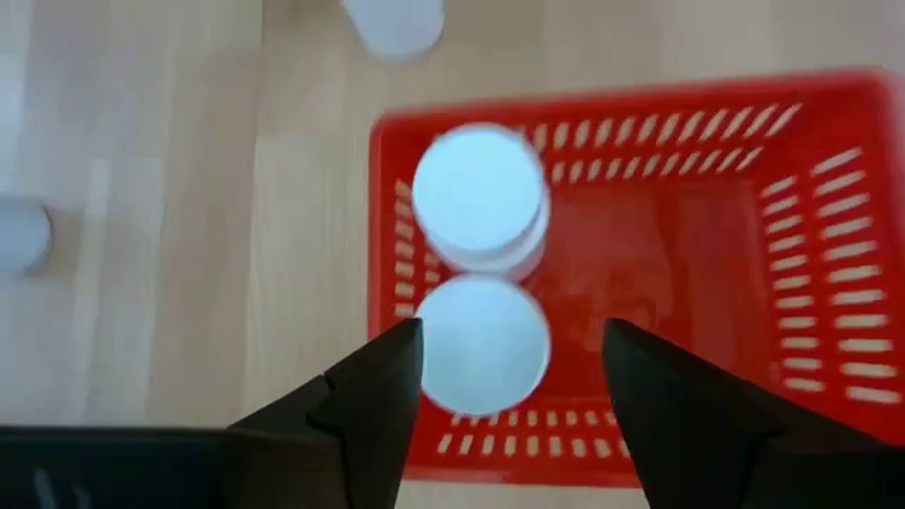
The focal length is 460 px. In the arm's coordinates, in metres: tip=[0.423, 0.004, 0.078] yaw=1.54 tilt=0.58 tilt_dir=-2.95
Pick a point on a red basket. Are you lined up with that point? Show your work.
Red basket: pixel (727, 233)
Spot straight below the gripper: (500, 339)
Gap right in the picture: about 0.084 m
Gap up in the picture: about 0.042 m
Picture right, in the arm's axes = (cos(yaw), sin(yaw)) = (cos(1.54), sin(1.54)) = (0.031, 1.000)
Picture up, in the arm's axes = (-sin(yaw), cos(yaw)) = (-1.000, 0.031)
Move = gap right * picture right + gap up * picture up = 0.084 * (0.031, 1.000) + 0.042 * (-1.000, 0.031) = (-0.039, 0.085) m
New position = tip + move = (0.423, 0.004) + (-0.039, 0.085) = (0.384, 0.089) m
Length of the move = sqrt((-0.039)^2 + 0.085^2) = 0.094 m
Lined up (within 0.02 m)? 0.094 >= 0.02, so no
